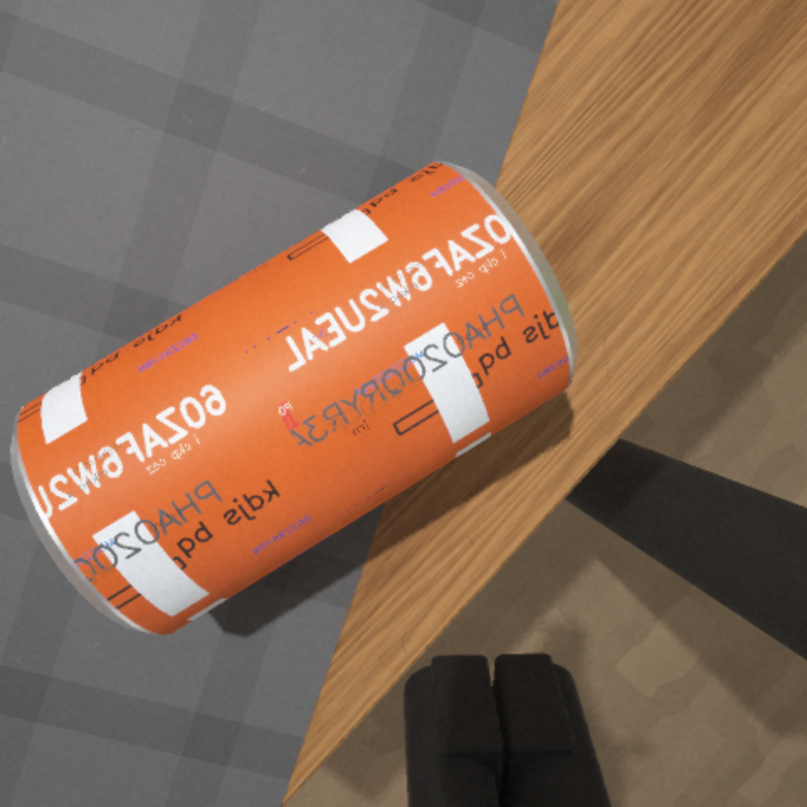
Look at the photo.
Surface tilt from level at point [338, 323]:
23 degrees
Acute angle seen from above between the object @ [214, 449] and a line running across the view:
30 degrees
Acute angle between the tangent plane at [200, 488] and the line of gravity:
87 degrees
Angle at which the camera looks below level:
78 degrees
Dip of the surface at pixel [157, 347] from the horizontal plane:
59 degrees
